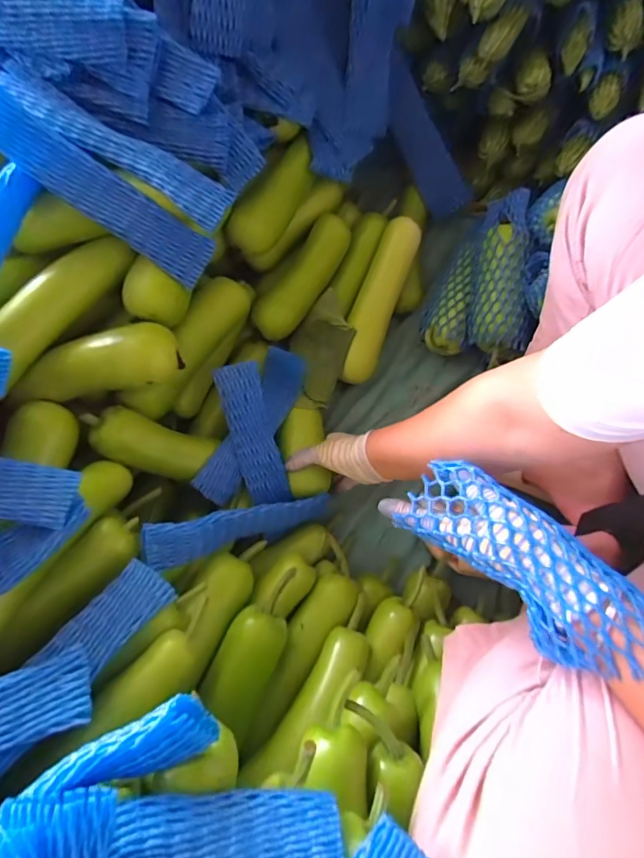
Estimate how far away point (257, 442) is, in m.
0.587
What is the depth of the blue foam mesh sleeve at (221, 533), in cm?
57.2
